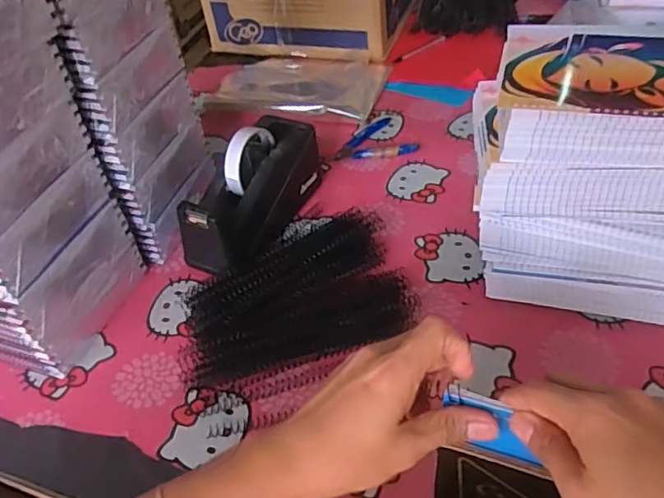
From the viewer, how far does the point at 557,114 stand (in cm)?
44.1

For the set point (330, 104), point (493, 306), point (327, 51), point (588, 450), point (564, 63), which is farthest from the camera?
point (327, 51)

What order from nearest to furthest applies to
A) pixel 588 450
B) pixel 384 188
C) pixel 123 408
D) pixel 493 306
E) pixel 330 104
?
pixel 588 450 < pixel 123 408 < pixel 493 306 < pixel 384 188 < pixel 330 104

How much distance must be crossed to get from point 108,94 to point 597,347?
1.730 ft

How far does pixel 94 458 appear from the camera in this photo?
509mm

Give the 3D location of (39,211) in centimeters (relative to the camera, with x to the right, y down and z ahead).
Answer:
(-26.1, -3.3, 51.1)

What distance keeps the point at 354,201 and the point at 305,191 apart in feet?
0.212

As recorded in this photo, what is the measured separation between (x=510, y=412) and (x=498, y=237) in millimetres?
241

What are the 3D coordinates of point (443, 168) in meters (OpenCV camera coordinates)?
(0.149, -0.108, 0.767)

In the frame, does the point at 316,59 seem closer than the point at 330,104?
No

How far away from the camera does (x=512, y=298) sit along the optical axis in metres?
0.586

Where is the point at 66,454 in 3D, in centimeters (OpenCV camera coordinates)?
(-24.1, 18.6, 51.7)

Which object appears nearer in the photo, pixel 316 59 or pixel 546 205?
pixel 546 205

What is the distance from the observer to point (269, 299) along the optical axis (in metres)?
0.591

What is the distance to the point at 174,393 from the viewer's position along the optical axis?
0.548 metres

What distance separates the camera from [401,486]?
45.9 centimetres

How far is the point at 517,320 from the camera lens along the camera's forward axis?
579 millimetres

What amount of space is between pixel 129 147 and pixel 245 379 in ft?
0.877

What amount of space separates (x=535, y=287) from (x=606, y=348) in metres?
0.084

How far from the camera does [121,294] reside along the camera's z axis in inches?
25.40

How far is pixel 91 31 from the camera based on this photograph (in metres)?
0.526

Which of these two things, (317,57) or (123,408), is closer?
(123,408)

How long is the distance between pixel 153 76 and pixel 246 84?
0.465 meters
